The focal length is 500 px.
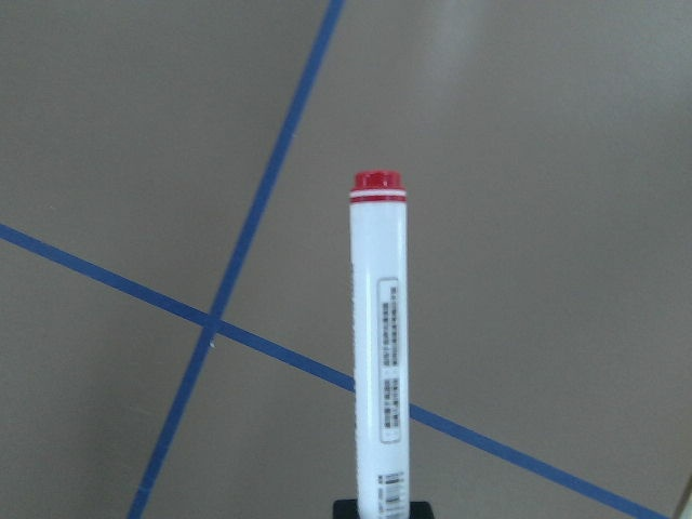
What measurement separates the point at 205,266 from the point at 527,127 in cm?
25.0

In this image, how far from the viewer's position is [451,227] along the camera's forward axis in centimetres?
35.9

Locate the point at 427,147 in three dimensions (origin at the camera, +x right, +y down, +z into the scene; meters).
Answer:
(0.058, -0.081, 0.356)

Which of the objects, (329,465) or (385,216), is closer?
(385,216)

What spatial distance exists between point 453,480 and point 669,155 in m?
0.280

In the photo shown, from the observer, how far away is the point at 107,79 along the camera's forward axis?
0.357 metres

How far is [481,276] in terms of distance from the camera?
14.17 inches

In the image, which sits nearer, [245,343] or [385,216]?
[385,216]

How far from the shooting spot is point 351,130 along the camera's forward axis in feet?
1.168

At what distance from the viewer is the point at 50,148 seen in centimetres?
36.1

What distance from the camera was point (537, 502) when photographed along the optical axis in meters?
0.369

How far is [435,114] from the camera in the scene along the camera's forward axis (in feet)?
1.163

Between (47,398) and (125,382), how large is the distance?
0.202 feet

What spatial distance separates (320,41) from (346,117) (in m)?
0.056

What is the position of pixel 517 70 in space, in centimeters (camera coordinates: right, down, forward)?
(12.0, -13.4, 35.2)

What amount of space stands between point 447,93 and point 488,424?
0.787 ft

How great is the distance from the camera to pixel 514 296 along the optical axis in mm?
360

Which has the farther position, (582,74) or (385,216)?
(582,74)

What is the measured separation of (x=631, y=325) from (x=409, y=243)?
0.559 feet

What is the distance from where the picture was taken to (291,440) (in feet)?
1.217

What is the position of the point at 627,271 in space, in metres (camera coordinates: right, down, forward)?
(0.201, 0.007, 0.358)
